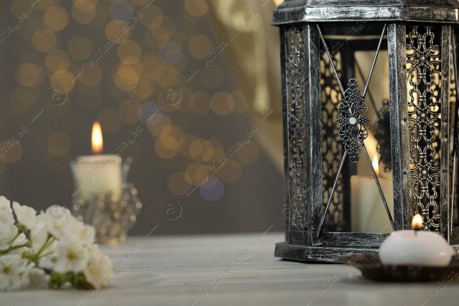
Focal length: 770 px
approx. length of the lantern glass panel near [357, 169]: 6.8 inches
the glass candle holder near [105, 197] grasp width: 2.7 inches
longest side of the lantern filigree panel near [424, 121]: 6.6 inches
